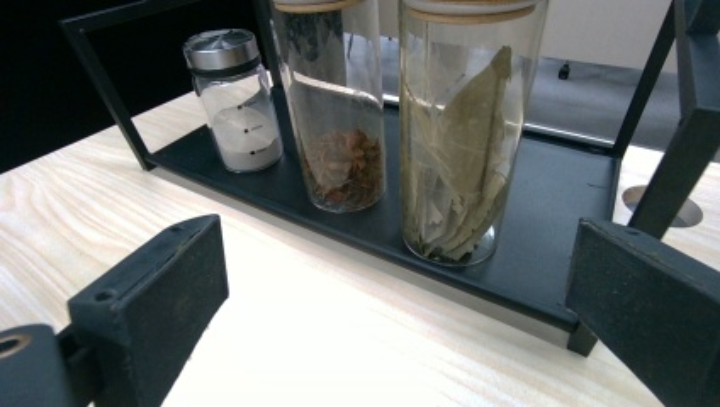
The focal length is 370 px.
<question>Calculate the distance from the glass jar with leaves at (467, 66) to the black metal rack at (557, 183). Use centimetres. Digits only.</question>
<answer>17.4</answer>
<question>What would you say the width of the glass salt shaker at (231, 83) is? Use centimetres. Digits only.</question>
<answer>5.3</answer>
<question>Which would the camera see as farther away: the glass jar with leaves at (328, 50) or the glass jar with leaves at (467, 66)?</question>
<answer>glass jar with leaves at (328, 50)</answer>
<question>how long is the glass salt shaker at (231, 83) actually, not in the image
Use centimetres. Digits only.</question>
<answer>11.5</answer>
